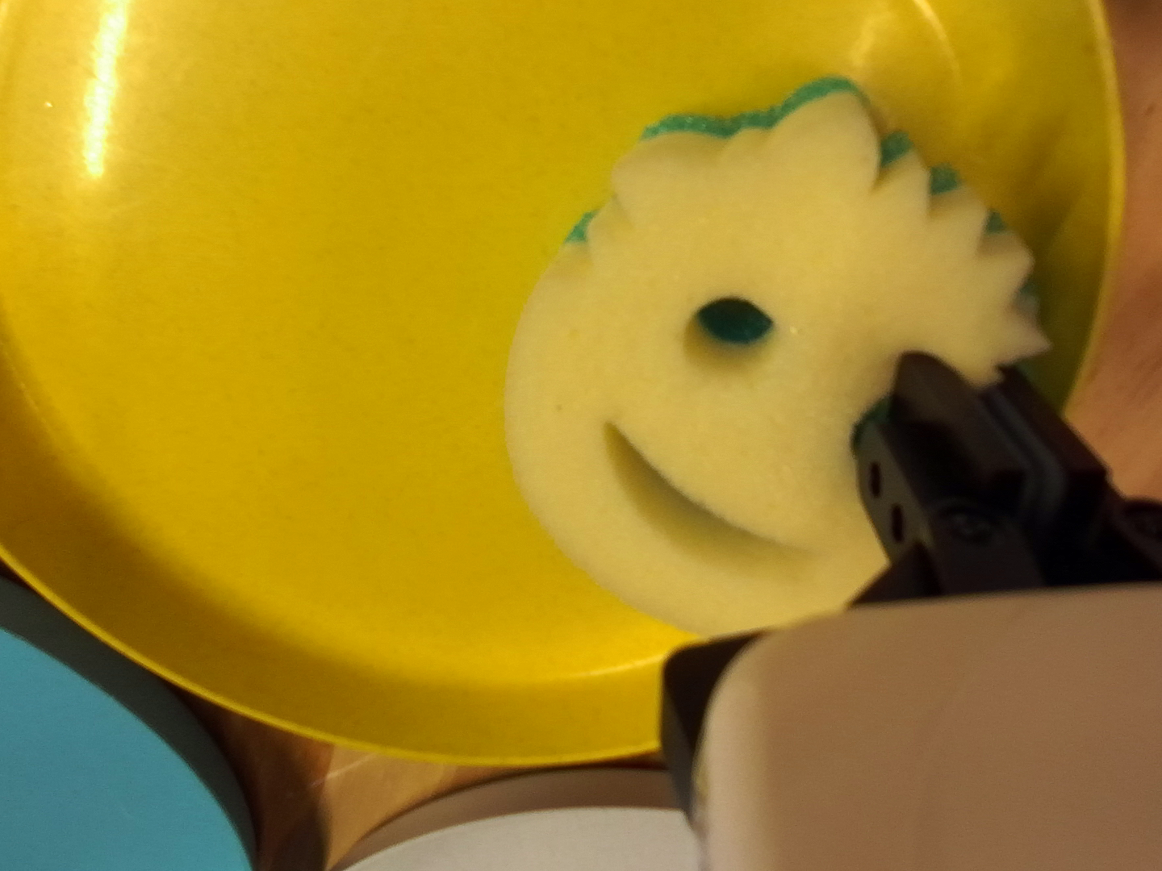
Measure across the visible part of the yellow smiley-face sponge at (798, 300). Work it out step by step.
Actual span ≈ 9.6 cm
Edges: (595, 580), (912, 144)
Span in pixels = sqrt((912 - 595)^2 + (580 - 144)^2) = 539 px
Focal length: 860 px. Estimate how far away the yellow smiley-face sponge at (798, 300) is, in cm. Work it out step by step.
Depth = focal length * actual span / span in pixels = 860 * 9.6 / 539 = 15.3 cm
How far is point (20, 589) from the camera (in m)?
0.23
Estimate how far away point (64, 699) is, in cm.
25.5
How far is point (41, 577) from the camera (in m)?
0.20
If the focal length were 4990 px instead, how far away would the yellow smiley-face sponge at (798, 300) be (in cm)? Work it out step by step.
Depth = focal length * actual span / span in pixels = 4990 * 9.6 / 539 = 88.9 cm
